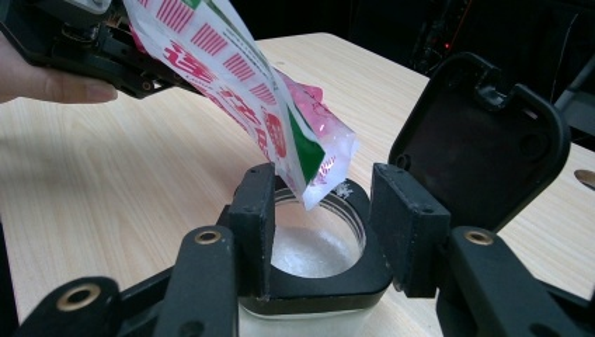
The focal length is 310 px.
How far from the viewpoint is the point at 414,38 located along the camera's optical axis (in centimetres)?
150.7

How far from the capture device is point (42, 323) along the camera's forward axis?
0.164 ft

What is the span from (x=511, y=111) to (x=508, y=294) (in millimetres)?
77

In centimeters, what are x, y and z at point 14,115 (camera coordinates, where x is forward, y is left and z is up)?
(32.2, 30.0, 5.6)

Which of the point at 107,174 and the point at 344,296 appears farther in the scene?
the point at 107,174

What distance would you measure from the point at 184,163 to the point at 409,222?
261 mm

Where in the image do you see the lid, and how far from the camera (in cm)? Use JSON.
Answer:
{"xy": [484, 132], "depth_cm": 11.4}

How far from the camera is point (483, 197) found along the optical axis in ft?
0.366

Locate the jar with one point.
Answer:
[316,246]

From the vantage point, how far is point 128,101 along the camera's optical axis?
37.0 centimetres

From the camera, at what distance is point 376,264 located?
13.6 cm

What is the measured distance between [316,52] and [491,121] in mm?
511

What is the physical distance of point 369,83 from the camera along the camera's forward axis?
1.635 feet

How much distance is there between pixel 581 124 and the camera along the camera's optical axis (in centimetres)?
127.7

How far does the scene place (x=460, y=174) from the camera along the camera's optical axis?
0.404 feet

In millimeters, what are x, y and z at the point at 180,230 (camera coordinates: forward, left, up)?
(236, 90, -49)

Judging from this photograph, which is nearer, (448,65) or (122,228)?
(448,65)

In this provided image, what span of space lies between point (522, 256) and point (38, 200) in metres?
0.402

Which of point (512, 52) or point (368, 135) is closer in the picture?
point (368, 135)
